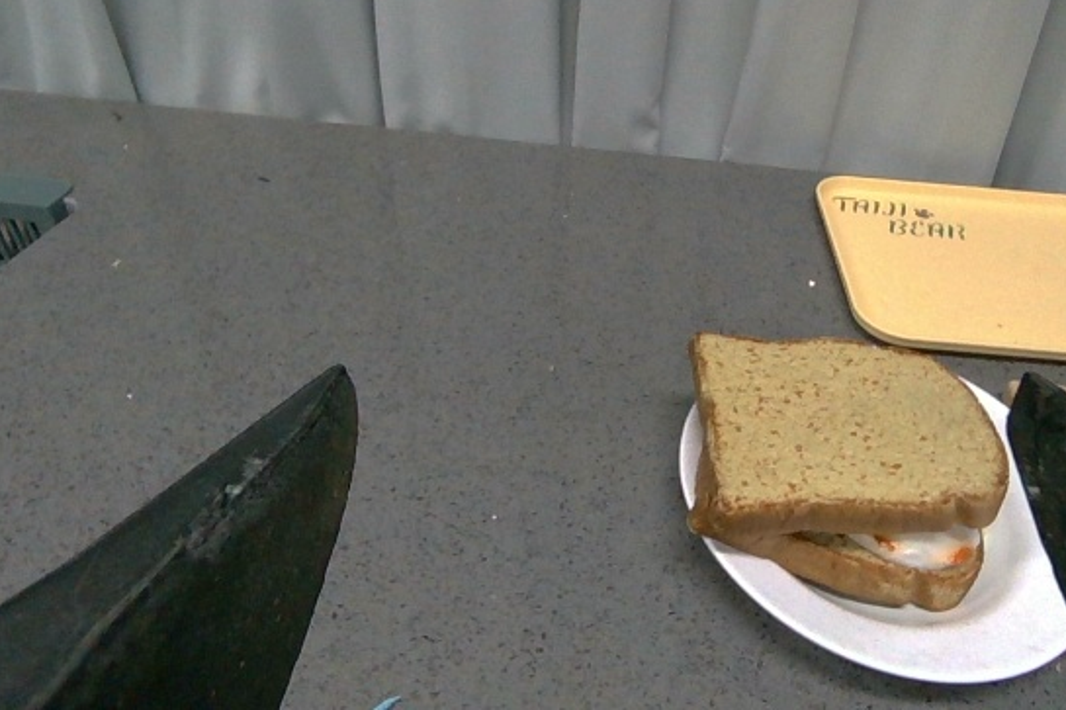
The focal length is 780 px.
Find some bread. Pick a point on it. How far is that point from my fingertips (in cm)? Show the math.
Where the fingertips would meet: pixel (684, 393), depth ≈ 10.2 cm
Bread: pixel (834, 437), depth ≈ 36.4 cm
Forward = object depth - fingertip depth = 36.4 - 10.2 = 26.2 cm
Right of the fingertips ≈ 9.7 cm
Down from the fingertips ≈ 6.8 cm
Total distance = √(forward² + right² + down²) = √(26.2² + 9.7² + 6.8²) = 28.8 cm
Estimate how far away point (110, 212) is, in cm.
62.0
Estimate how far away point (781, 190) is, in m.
0.720
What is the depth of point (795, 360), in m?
0.406
